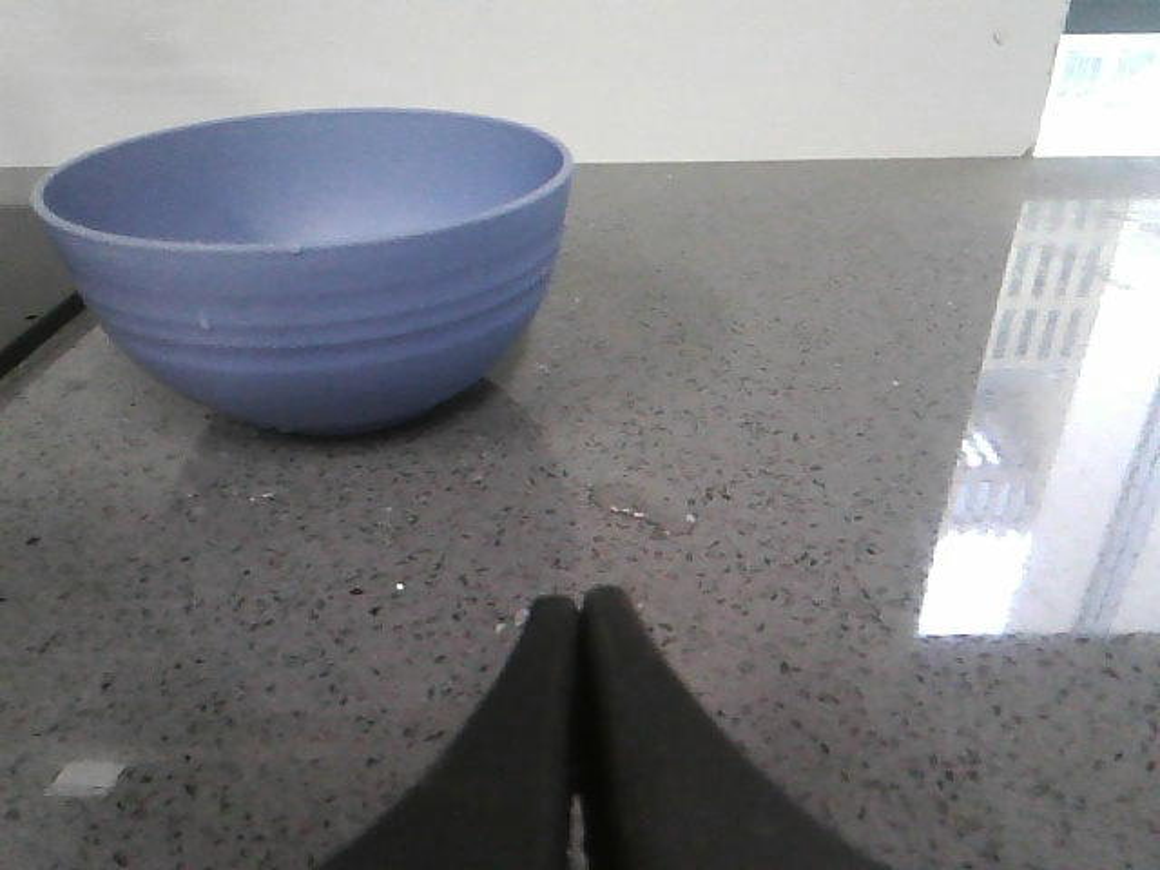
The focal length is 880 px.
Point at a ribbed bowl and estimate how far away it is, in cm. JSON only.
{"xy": [312, 270], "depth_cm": 19.3}
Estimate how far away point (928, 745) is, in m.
0.17
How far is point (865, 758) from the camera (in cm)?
17.0
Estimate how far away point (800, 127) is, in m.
0.55
